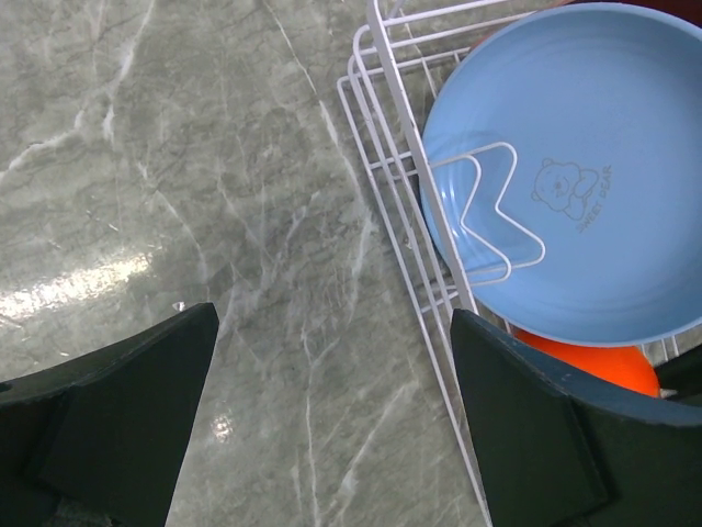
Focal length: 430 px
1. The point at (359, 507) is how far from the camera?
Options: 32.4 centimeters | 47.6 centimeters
32.4 centimeters
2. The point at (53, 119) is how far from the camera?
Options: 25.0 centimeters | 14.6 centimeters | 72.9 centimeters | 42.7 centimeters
25.0 centimeters
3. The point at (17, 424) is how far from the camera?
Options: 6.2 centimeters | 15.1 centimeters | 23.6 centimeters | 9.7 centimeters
6.2 centimeters
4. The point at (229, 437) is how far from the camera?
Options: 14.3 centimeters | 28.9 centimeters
28.9 centimeters
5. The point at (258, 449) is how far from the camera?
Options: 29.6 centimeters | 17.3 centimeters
29.6 centimeters
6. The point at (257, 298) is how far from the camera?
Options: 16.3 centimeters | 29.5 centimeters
29.5 centimeters
